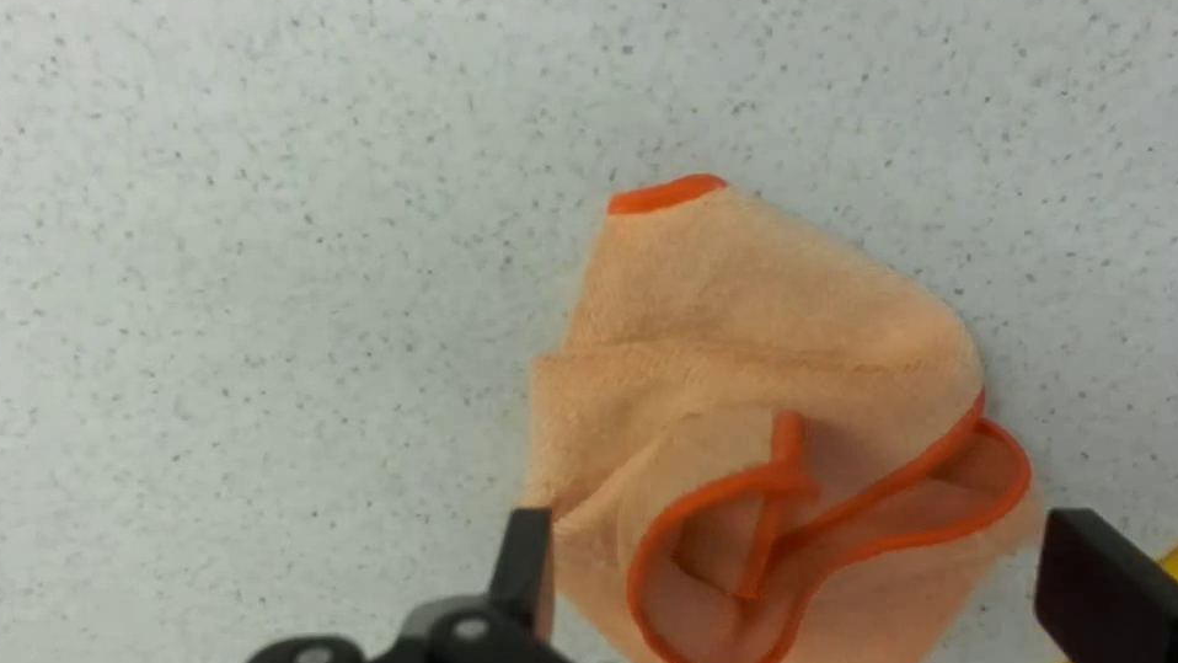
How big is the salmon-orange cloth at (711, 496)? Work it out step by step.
Physical size ≈ 13.9 cm
Edges: (599, 628), (901, 276)
Apparent size = √((901 - 599)² + (628 - 276)²) = 464 px
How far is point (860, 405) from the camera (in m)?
0.241
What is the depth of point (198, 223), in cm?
24.5
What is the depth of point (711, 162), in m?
0.238
